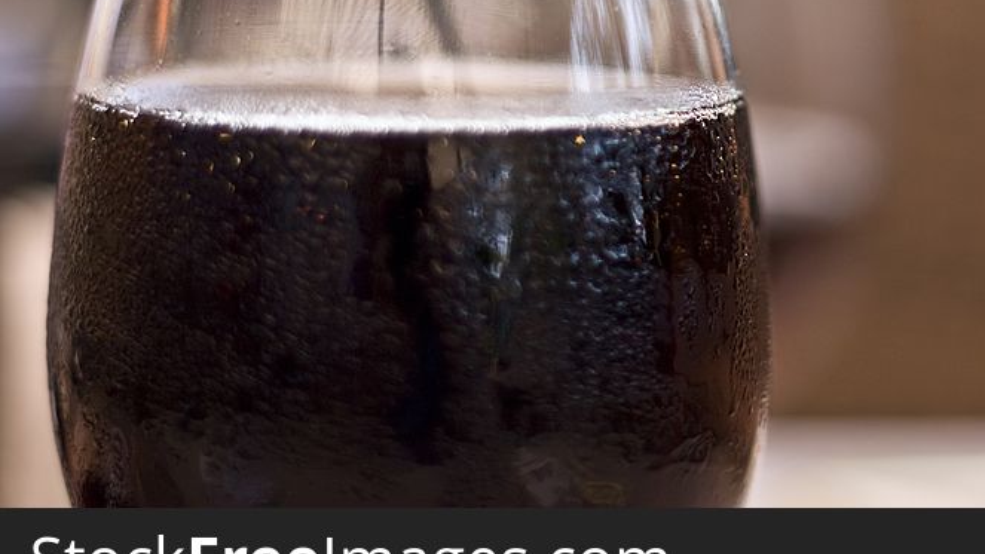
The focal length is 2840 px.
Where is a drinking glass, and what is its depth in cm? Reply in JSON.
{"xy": [406, 213], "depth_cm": 31.8}
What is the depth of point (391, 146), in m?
0.32
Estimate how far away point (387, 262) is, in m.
0.32
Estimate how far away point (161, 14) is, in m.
0.34
